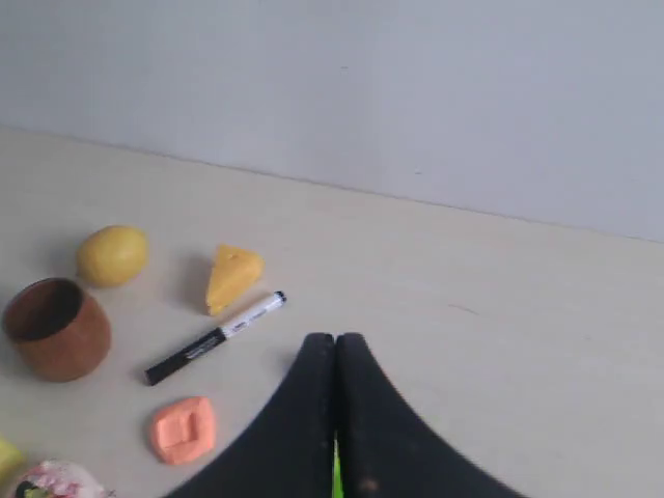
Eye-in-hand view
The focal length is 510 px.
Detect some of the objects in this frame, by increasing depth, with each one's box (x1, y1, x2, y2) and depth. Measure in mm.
- orange cheese wedge: [151, 397, 216, 465]; 430 mm
- black and white marker: [145, 292, 286, 386]; 467 mm
- brown cup: [3, 278, 111, 382]; 491 mm
- yellow object: [77, 225, 148, 287]; 520 mm
- yellow object: [206, 245, 265, 315]; 522 mm

